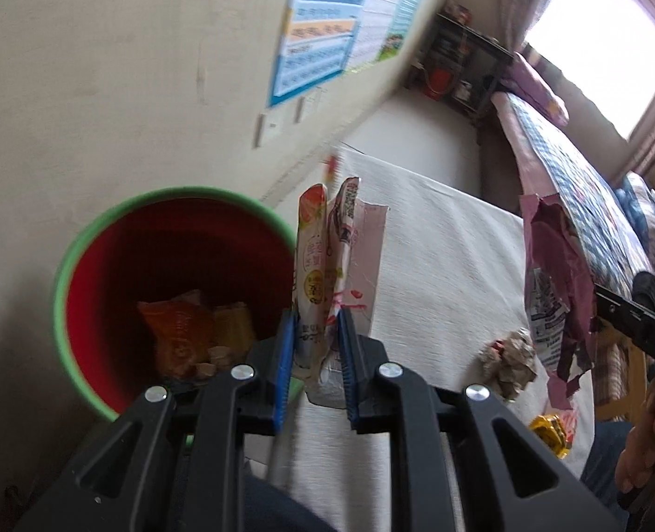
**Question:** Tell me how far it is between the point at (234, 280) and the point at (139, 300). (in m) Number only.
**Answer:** 0.136

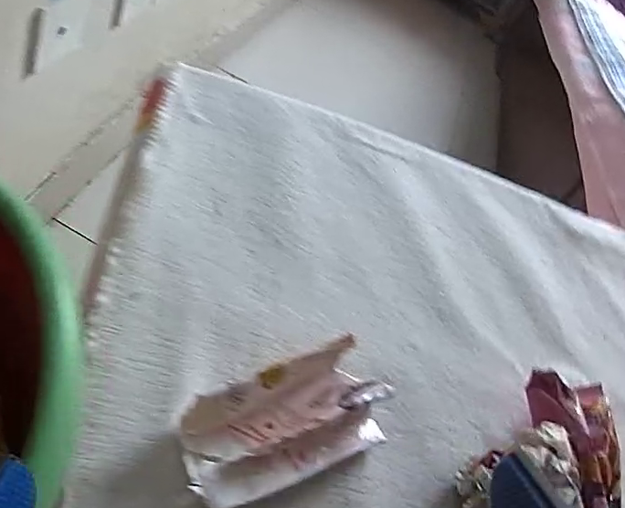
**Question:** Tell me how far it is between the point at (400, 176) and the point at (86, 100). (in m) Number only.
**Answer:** 0.515

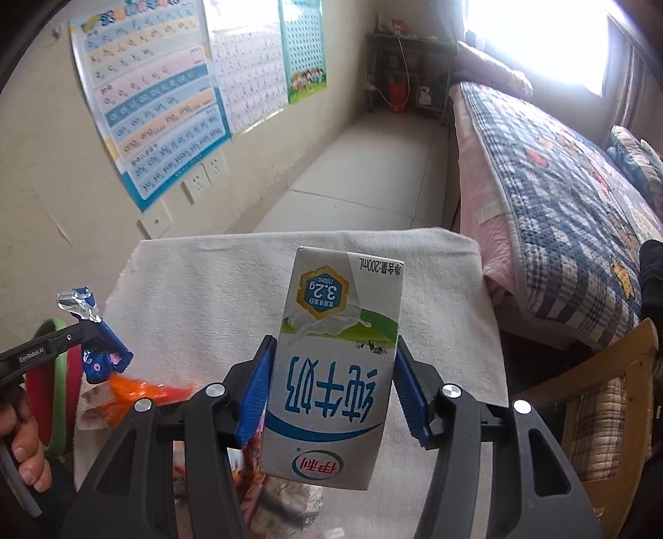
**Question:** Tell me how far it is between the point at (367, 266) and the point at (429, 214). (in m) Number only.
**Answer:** 1.012

